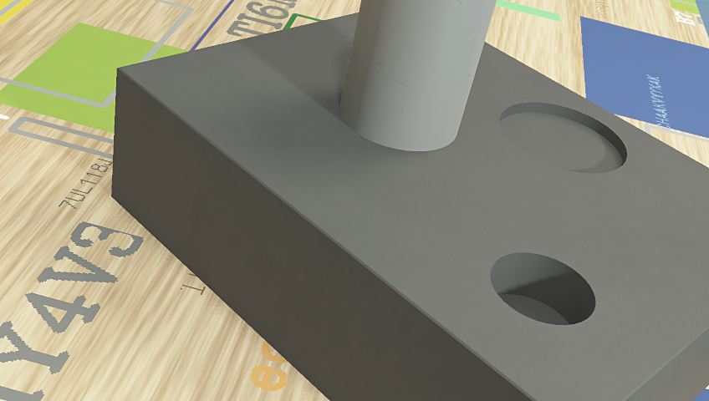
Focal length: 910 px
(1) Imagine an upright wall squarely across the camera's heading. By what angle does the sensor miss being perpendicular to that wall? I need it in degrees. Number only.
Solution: 55
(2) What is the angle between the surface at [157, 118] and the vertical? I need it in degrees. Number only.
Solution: 0
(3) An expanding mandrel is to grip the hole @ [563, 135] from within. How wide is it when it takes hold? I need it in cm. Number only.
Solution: 4.7
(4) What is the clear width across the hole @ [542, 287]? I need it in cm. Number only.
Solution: 3.0
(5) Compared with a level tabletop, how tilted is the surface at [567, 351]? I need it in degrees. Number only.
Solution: 0
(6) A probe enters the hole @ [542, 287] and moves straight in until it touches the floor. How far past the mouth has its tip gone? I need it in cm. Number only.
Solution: 1.6
